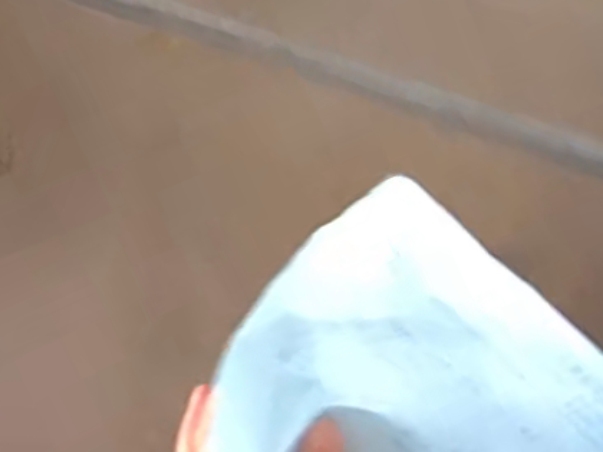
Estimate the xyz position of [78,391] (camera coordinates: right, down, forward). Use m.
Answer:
(-0.357, 0.269, 1.432)

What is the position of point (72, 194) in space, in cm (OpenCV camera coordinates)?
(-37.7, -5.3, 147.5)

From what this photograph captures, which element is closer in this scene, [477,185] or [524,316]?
[524,316]

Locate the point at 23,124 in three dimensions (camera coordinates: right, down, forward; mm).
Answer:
(-460, -172, 1496)

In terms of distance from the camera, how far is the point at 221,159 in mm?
1490

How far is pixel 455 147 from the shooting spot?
4.450ft

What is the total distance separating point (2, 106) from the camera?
1.502m

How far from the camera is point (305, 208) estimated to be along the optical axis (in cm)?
145.5

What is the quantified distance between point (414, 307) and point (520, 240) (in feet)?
3.466

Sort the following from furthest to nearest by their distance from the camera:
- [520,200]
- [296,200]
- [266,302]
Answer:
1. [296,200]
2. [520,200]
3. [266,302]

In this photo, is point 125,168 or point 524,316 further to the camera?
point 125,168

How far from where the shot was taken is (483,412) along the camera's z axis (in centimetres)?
35.6

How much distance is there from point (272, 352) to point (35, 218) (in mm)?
1218

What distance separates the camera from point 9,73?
4.954 feet

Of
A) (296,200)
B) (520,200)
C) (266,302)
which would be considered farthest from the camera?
(296,200)

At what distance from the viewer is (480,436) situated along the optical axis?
1.185 ft

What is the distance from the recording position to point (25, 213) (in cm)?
147.5

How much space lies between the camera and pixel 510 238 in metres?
1.358

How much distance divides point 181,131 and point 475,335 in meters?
1.210

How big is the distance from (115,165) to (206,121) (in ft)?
0.555

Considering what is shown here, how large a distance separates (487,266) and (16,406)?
4.135 feet

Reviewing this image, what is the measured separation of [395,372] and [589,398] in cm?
8.8

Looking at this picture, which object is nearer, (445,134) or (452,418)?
(452,418)
